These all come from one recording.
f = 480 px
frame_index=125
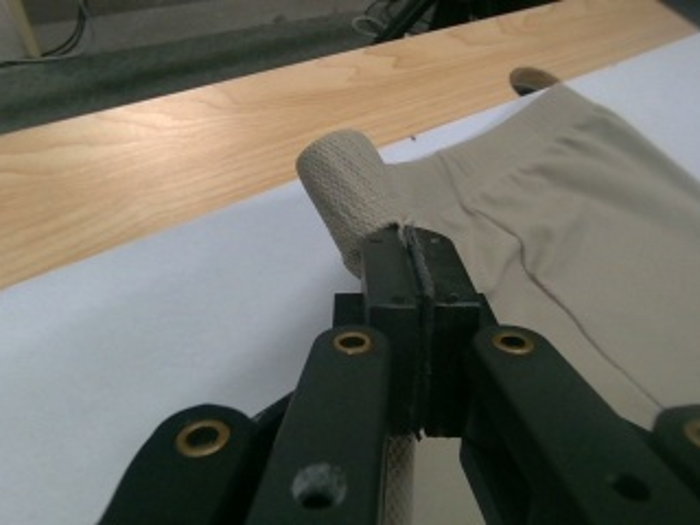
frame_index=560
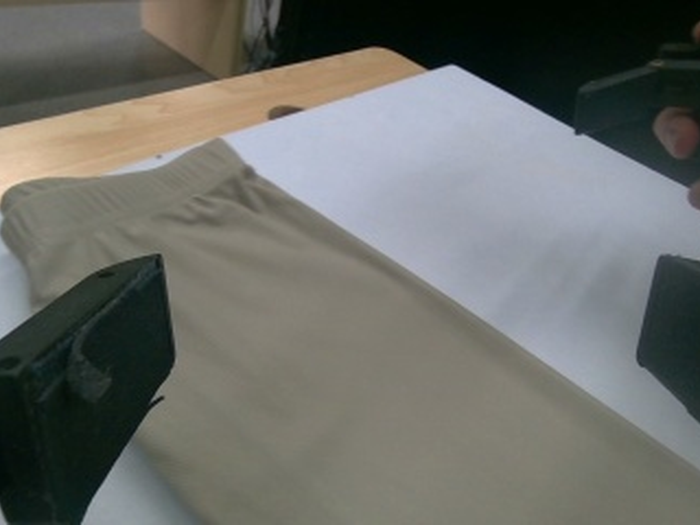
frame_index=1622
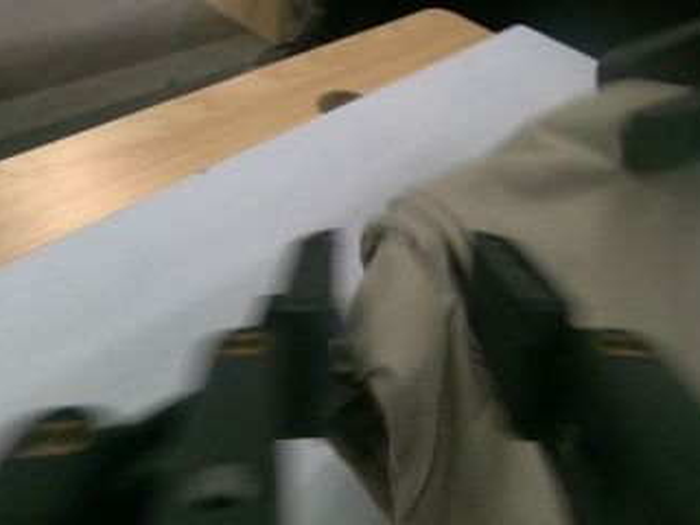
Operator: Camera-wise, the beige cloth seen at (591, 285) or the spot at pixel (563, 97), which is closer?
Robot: the beige cloth seen at (591, 285)
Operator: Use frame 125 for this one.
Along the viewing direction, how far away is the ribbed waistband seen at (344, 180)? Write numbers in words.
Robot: five inches
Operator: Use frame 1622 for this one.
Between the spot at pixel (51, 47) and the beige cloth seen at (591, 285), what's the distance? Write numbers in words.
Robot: seventy-seven inches
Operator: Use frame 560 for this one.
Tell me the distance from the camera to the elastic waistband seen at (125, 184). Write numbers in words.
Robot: ten inches
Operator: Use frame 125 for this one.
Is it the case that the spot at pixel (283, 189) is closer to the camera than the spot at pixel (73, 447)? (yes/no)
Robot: no
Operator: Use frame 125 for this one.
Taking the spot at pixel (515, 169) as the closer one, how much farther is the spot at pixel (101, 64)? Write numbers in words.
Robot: thirty-nine inches
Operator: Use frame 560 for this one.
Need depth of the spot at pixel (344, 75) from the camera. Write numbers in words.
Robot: twenty inches
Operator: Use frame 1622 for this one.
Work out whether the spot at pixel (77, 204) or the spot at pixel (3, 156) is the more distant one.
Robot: the spot at pixel (3, 156)
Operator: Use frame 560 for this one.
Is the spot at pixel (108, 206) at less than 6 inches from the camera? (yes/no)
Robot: no
